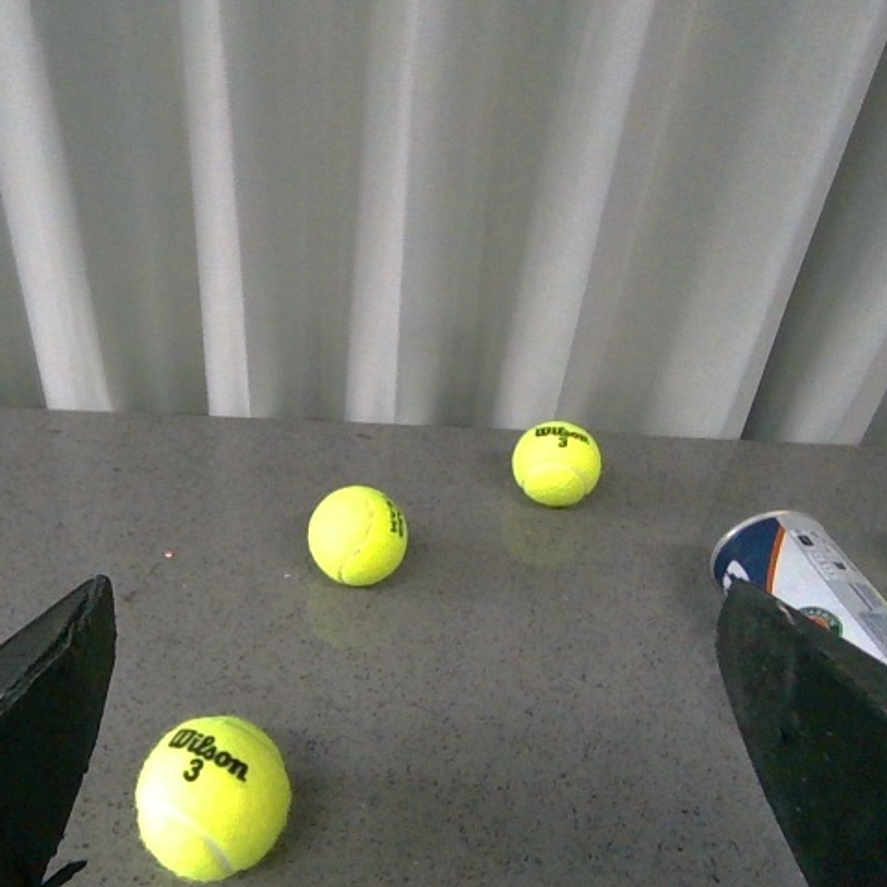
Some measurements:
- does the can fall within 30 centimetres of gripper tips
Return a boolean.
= false
